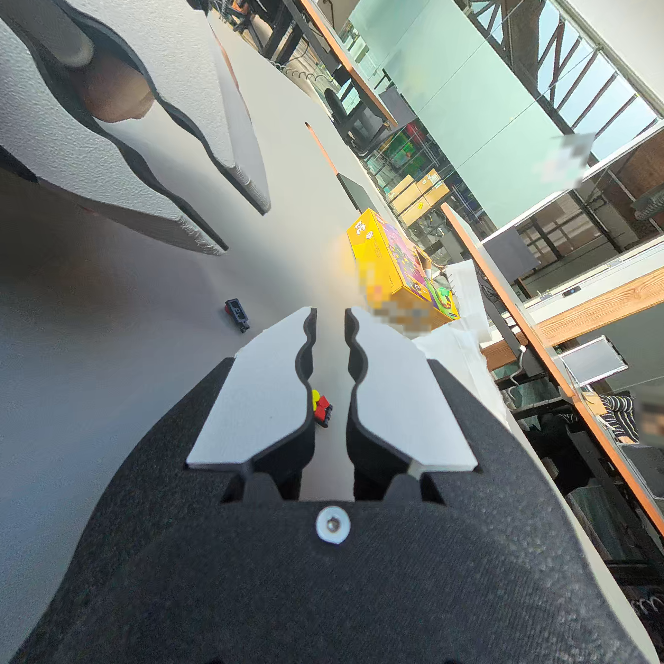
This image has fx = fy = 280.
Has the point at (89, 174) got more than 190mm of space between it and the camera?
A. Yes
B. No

B

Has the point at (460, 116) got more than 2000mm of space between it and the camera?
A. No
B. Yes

B

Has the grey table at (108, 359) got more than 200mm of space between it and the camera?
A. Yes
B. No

B

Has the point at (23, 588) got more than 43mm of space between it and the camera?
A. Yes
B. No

A

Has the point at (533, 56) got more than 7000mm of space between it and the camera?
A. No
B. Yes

A

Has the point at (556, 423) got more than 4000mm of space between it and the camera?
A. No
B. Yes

A

